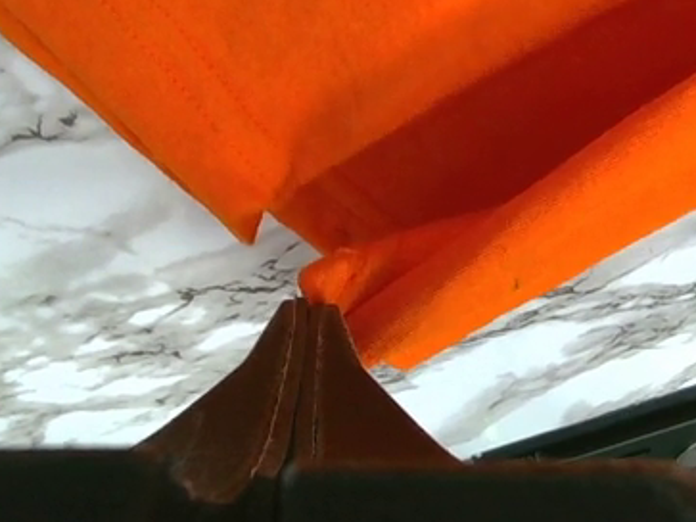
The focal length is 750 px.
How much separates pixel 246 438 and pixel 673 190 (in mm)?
158

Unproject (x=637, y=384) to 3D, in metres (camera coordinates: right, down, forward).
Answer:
(0.116, 0.049, 0.305)

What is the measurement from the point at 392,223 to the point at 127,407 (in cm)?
11.5

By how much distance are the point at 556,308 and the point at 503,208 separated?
0.261 feet

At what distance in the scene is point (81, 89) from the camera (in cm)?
14.3

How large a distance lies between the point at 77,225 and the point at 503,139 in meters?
0.103

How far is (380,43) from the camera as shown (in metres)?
0.151

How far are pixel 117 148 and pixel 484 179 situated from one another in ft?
0.281

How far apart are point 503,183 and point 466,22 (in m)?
0.045

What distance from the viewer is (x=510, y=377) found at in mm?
280

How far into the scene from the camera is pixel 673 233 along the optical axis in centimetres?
23.0

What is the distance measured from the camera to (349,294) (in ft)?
0.590

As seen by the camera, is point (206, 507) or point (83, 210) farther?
point (83, 210)

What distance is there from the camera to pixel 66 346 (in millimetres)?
214

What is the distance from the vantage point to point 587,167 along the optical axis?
17.5 centimetres

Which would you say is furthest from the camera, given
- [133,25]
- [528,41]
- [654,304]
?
[654,304]

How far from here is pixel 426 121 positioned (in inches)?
6.58

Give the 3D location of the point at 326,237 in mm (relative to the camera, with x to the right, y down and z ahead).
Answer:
(-5, -6, 187)

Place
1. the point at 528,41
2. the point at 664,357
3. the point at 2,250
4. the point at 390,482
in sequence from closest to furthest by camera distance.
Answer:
the point at 390,482 → the point at 528,41 → the point at 2,250 → the point at 664,357

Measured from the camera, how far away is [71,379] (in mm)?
227

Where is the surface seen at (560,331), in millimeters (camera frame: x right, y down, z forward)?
(73, 24, 262)

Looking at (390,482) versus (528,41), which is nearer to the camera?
(390,482)

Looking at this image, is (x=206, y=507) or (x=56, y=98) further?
(x=56, y=98)
